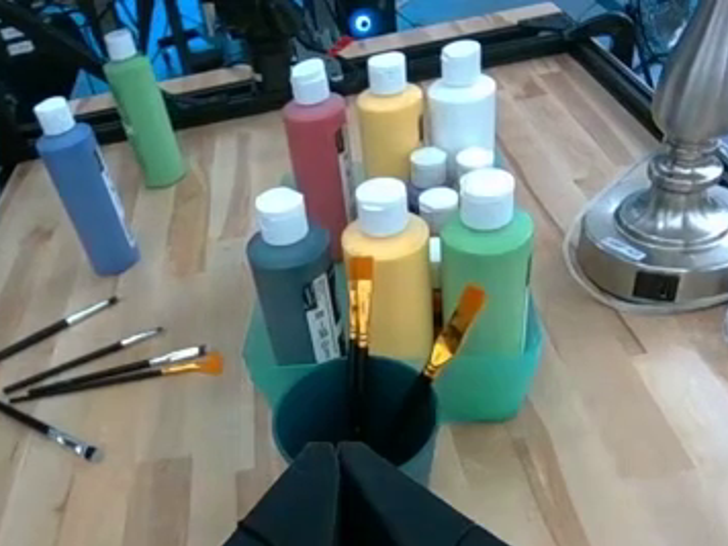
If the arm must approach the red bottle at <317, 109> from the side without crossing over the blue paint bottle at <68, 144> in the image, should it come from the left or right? right
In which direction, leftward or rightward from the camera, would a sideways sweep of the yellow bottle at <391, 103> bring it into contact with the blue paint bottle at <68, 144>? leftward
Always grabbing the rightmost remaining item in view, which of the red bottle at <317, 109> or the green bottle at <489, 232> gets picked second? the red bottle
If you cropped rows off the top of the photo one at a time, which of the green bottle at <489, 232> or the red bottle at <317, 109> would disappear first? the red bottle
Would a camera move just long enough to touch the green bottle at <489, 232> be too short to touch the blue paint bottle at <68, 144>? yes
